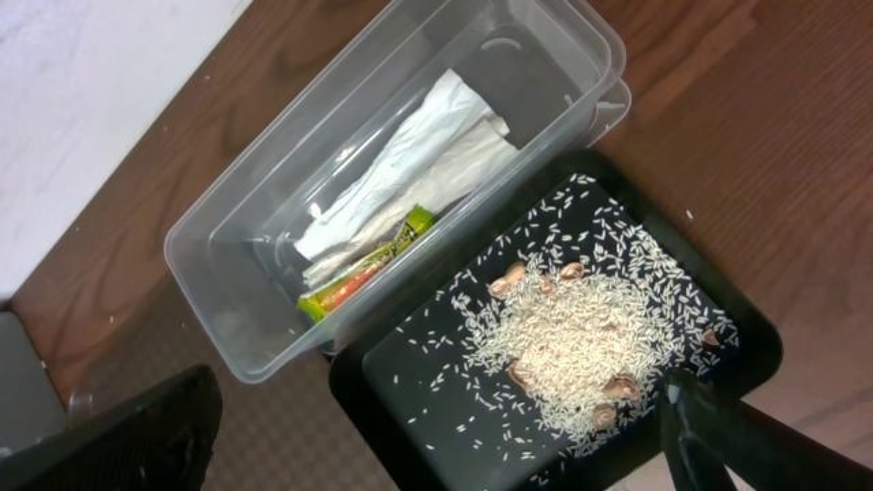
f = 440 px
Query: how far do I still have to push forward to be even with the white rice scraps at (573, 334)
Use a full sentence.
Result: The along-axis distance from the fingertips to the white rice scraps at (573, 334) works out to 20.0 centimeters.
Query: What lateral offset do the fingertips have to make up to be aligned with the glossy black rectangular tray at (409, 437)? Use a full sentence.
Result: The lateral offset of the glossy black rectangular tray at (409, 437) from the gripper fingertips is 2.0 centimeters to the left.
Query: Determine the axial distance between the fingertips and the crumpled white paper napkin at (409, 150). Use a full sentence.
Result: Along the gripper's pointing direction, the crumpled white paper napkin at (409, 150) lies ahead of the fingertips by 28.6 centimeters.
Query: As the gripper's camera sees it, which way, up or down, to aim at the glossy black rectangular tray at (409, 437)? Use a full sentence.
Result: Seen from the hand camera, aiming at the glossy black rectangular tray at (409, 437) calls for a shift down.
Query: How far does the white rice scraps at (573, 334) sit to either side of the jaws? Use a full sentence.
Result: The lateral move that lines the hand up with the white rice scraps at (573, 334) is 10.4 centimeters to the right.
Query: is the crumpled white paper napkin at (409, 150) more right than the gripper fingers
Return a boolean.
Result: False
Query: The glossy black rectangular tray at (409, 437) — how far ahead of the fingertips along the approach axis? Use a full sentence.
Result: The glossy black rectangular tray at (409, 437) lies ahead of the gripper tips, along the gripper axis, by 19.5 centimeters.
